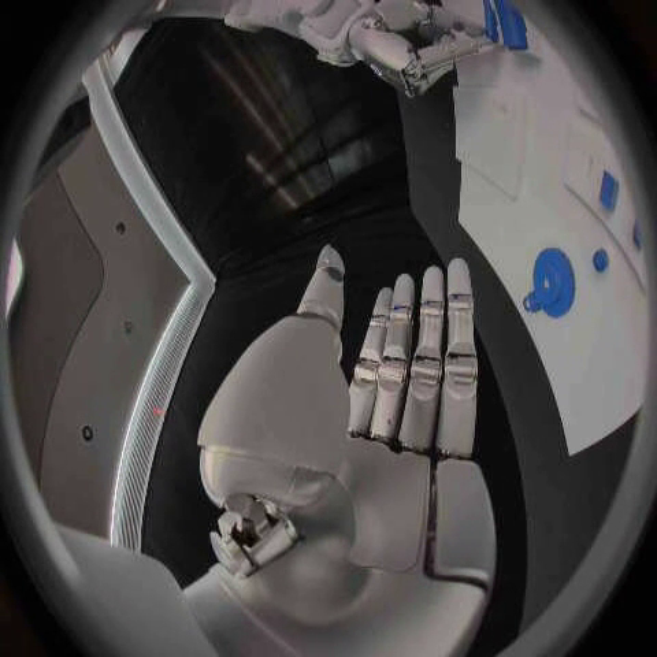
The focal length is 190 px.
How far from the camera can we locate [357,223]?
105.9 centimetres

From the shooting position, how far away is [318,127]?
690 mm

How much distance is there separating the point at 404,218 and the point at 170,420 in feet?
6.605

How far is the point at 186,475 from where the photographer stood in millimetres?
834

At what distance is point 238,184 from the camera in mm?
927

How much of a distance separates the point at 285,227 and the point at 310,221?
17.5 cm

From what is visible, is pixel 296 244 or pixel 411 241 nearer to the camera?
pixel 411 241

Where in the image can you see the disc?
(552, 284)

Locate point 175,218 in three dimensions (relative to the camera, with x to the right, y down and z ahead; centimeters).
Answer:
(-125.2, -71.4, 108.4)

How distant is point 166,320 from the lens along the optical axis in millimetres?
1115

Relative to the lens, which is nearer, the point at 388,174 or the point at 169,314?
the point at 388,174

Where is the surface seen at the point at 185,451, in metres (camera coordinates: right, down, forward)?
(-0.975, 0.655, 0.912)

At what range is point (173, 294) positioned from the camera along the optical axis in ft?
3.766

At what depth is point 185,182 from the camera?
88.3cm

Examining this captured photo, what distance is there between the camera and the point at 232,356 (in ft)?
3.402

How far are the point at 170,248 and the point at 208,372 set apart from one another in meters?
0.863

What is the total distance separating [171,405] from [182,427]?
28.1 cm
